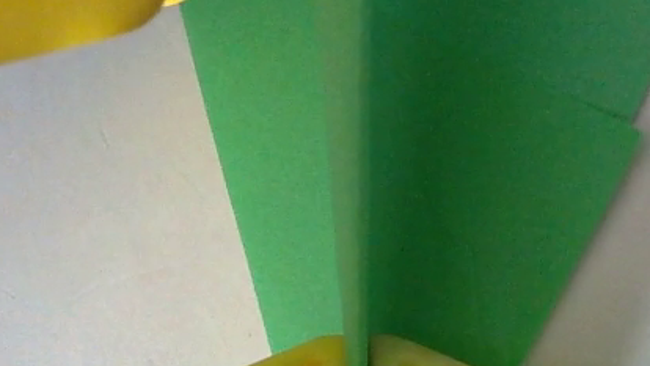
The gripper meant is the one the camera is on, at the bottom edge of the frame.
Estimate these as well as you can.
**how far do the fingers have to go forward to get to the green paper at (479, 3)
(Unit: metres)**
0.020m.

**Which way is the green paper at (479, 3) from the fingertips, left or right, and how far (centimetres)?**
Right: 1.7cm.

